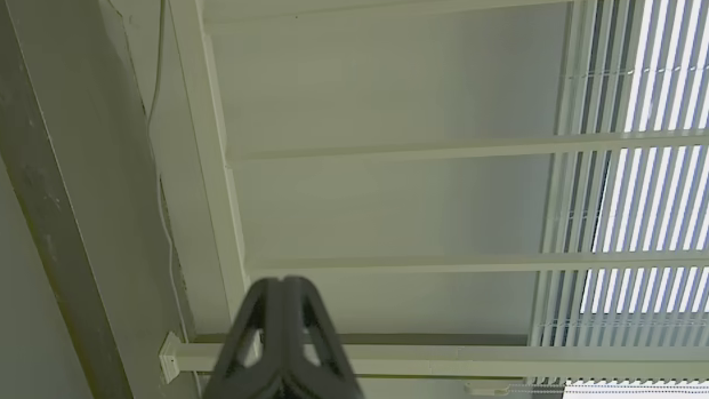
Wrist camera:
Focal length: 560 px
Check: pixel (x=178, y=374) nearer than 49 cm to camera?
Nope
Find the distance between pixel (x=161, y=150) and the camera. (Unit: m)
1.039 m or so.
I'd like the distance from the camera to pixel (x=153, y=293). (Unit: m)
Estimated at 0.978 m.
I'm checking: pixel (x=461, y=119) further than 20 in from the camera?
Yep
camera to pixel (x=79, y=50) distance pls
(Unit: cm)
I'd say 76.7 cm.
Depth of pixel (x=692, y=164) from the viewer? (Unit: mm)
It's roughly 933 mm from the lens.
